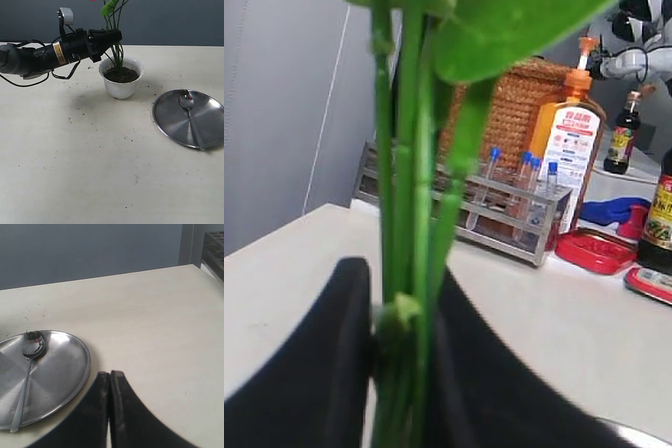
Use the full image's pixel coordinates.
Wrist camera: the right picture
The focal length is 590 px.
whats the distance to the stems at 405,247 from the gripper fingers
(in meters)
0.026 meters.
